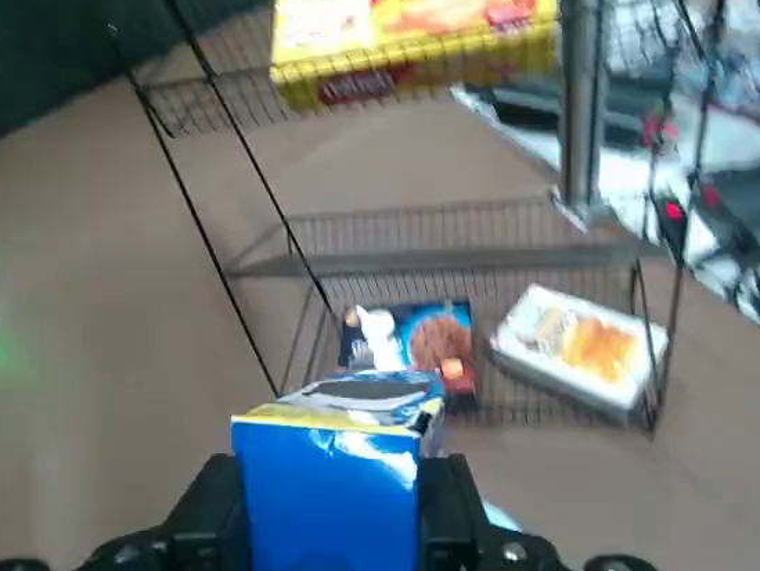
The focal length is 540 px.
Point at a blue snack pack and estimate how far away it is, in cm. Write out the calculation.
Pixel: (327, 455)
Edge pixels: (245, 497), (417, 497)
Span in the image = 417 − 245 = 172 px
Physical span ≈ 4.1 cm
Distance = focal length × physical span / span in the image = 540 × 4.1 / 172 = 12.9 cm
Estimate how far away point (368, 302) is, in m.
0.753
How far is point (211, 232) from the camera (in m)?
0.966
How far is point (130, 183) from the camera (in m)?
1.156
